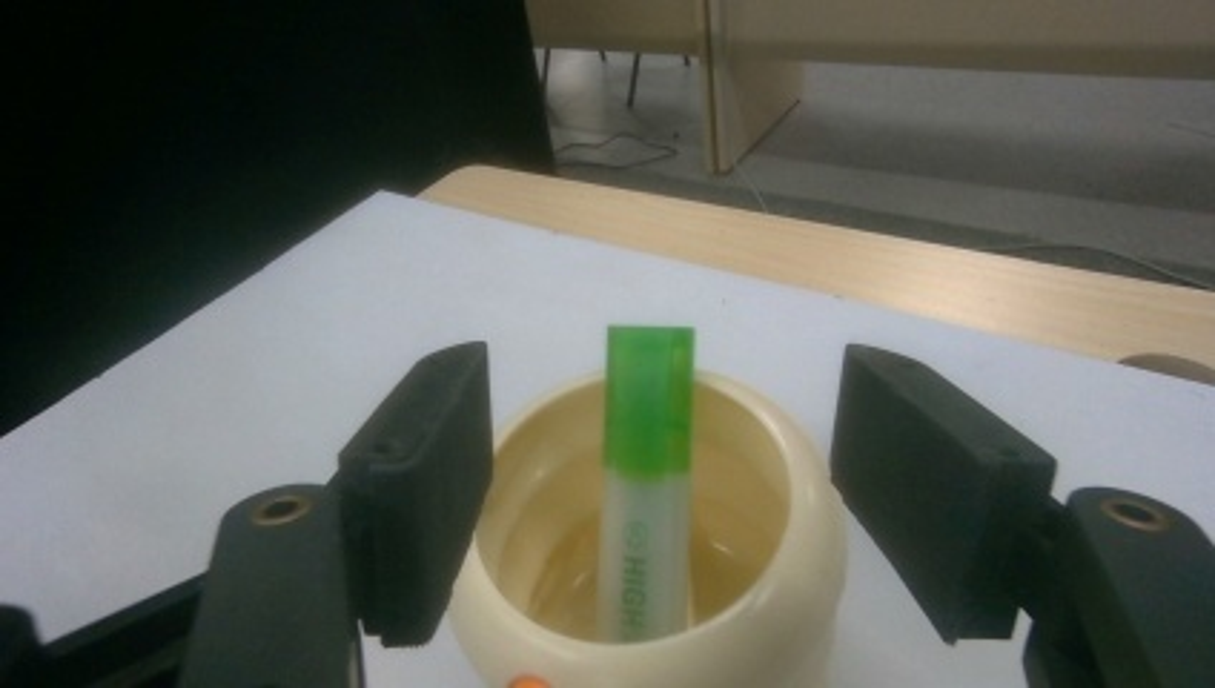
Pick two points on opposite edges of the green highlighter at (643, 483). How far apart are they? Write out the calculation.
Physical size ≈ 2.2 cm
Endpoints: (607, 483), (690, 485)
Size in the image = √((690 − 607)² + (485 − 483)²) = 83 px
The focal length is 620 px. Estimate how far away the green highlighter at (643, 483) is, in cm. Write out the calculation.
Depth = focal length × physical size / size in the image = 620 × 2.2 / 83 = 16.4 cm
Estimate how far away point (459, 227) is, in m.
0.47
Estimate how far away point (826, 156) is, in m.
1.84
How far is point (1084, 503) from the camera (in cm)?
6.4
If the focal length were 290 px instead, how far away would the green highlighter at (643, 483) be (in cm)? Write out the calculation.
Depth = focal length × physical size / size in the image = 290 × 2.2 / 83 = 7.7 cm
